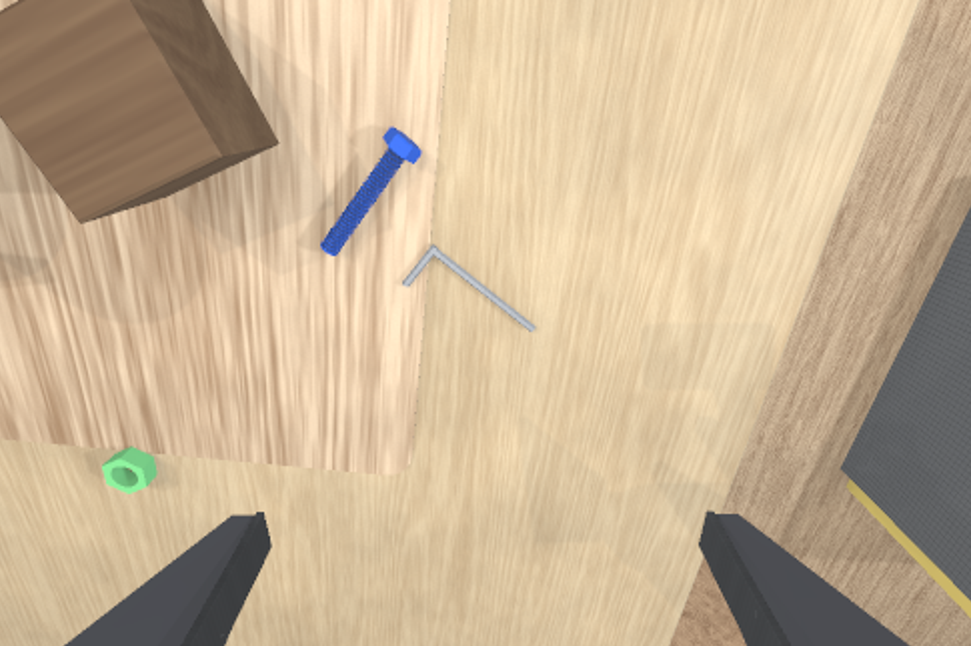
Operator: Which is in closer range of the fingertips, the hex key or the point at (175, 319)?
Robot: The hex key
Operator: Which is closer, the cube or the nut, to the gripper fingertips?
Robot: The cube
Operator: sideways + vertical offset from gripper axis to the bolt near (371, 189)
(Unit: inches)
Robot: 1.7 inches to the left, then 1.5 inches up
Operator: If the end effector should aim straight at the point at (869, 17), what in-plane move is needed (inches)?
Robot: 5.3 inches to the right, then 3.7 inches up
